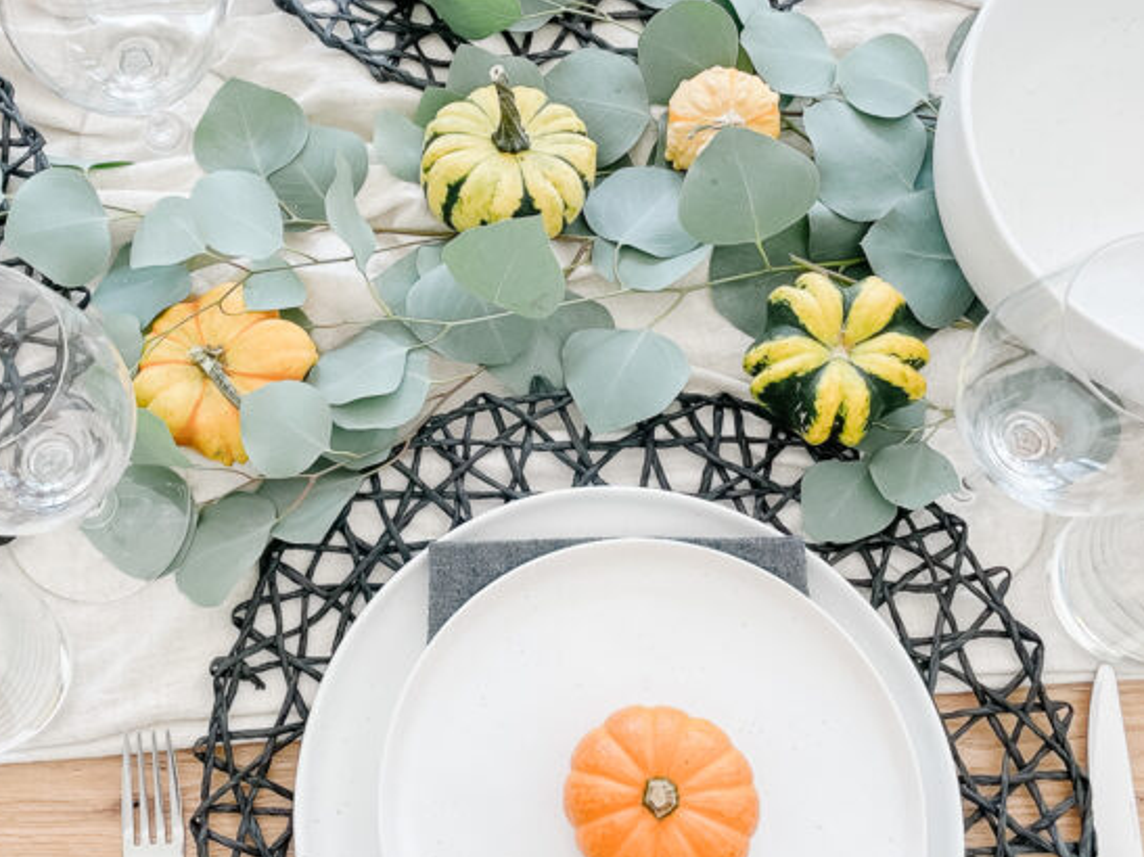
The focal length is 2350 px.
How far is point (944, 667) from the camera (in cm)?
101.1
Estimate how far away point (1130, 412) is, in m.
0.96
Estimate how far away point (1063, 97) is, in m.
1.06
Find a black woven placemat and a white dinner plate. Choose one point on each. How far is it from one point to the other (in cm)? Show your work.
Black woven placemat: at (940, 640), depth ~ 100.8 cm
White dinner plate: at (364, 732), depth ~ 99.4 cm
Offset across the image ~ 24.9 cm
Depth offset = 100.8 - 99.4 = 1.4 cm
Distance = sqrt(offset across the image**2 + depth offset**2) = sqrt(24.9**2 + 1.4**2) = 24.9 cm
